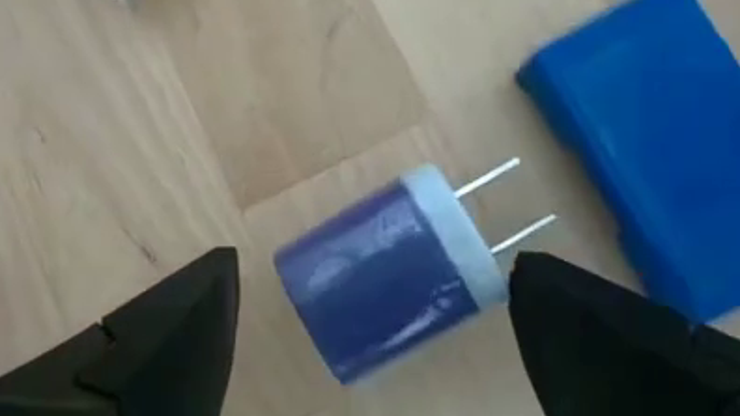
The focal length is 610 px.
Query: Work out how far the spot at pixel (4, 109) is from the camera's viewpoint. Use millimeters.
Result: 128 mm
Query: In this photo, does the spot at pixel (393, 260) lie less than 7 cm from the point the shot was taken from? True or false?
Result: False
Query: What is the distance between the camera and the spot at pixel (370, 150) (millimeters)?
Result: 131 mm
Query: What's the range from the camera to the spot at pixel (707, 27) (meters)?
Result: 0.117 m
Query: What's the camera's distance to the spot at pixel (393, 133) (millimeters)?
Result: 131 mm
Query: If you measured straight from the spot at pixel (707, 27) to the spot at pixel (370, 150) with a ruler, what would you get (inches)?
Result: 2.7 in
